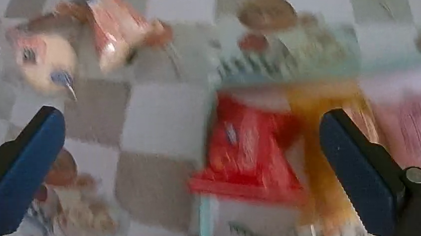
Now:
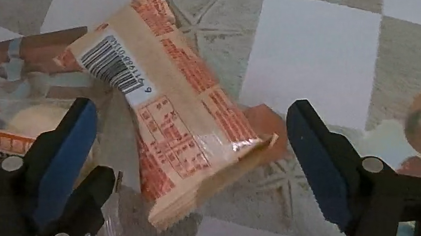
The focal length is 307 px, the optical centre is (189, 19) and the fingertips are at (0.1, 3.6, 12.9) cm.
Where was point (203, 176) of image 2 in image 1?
[125, 43]
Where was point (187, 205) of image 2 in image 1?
[120, 61]
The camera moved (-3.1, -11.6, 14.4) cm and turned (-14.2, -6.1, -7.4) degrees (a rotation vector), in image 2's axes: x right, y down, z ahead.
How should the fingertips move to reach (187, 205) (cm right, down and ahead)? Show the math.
Same point in image 1: (120, 61)
Lens distortion: too large to triangulate
Depth by eye: about 11.3 cm
Right of the camera: about -0.1 cm
Down from the camera: about 7.9 cm
Offset = (right, down, depth) - fingertips = (-0.1, 7.9, 11.3) - (0.1, 3.6, 12.9) = (-0.2, 4.3, -1.6) cm
Between the fingers? no
